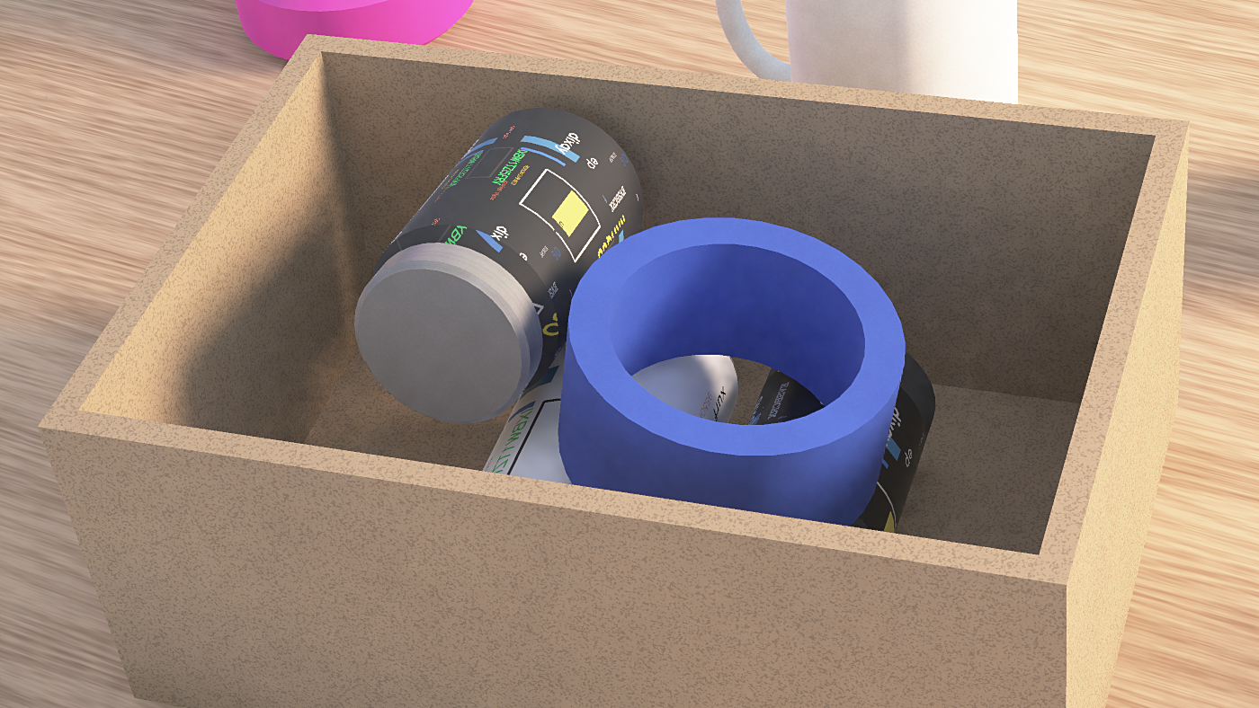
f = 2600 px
Input: Measure the straight-line distance from the surface at (629, 561) to the jar @ (495, 265). (in meters) Leave out the unit.
Output: 0.113
Input: Measure the straight-line distance from the surface at (57, 544) to the surface at (1024, 172). (in meters) Leave out the unit.
Output: 0.351
Input: Measure the straight-line distance from the surface at (1006, 255) to the surface at (1105, 561). (in meters) Leave out the unit.
Output: 0.143
Input: Measure the straight-line distance from the surface at (183, 667) to the surface at (783, 473). (in meters) Leave out the unit.
Output: 0.208
Input: How far does the camera sit from the surface at (57, 544)? (in meters) Leave out the unit.
Output: 0.891
